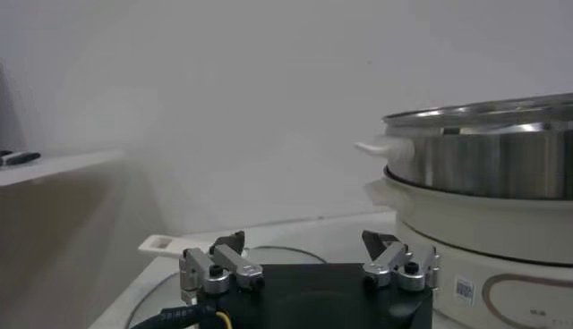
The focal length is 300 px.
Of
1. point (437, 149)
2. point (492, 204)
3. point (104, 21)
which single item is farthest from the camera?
point (104, 21)

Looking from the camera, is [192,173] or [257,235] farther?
[192,173]

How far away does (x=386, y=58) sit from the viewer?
61.2 centimetres

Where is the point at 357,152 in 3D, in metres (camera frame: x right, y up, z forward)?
(0.156, 0.037, 0.651)

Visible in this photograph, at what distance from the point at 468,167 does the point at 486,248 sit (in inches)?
2.99

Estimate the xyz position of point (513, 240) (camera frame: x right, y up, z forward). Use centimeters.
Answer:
(19.2, -6.0, 24.7)

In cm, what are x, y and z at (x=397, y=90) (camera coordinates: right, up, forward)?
(23.6, 16.7, 62.5)

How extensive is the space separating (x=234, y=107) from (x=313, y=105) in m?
0.171

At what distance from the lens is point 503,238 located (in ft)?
0.826

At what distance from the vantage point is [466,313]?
0.276 m

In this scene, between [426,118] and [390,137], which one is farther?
[390,137]

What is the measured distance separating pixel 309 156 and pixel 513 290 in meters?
0.450

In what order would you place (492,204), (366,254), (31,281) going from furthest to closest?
(31,281), (366,254), (492,204)

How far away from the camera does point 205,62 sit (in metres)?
0.615

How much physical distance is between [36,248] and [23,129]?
0.932 feet

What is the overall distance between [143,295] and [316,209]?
0.382 m

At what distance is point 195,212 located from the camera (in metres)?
0.683

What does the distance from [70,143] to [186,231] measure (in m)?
0.321

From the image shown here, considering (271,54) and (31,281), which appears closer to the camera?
(271,54)

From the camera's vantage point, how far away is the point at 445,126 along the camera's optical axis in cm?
27.0

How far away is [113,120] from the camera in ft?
2.098

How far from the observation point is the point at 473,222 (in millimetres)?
266

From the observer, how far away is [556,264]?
0.237m
